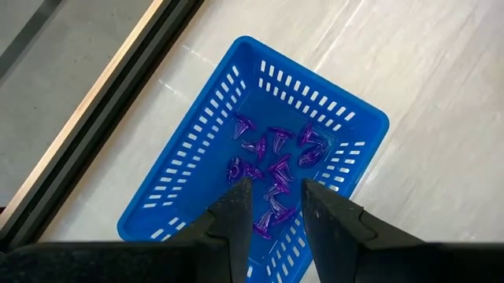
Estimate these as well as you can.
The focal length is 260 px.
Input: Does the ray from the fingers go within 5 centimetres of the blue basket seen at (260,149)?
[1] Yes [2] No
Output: 1
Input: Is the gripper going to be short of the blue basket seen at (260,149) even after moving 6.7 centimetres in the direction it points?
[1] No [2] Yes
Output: 2
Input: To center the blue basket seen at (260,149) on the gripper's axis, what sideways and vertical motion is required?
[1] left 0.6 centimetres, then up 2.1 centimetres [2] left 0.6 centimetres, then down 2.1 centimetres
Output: 2
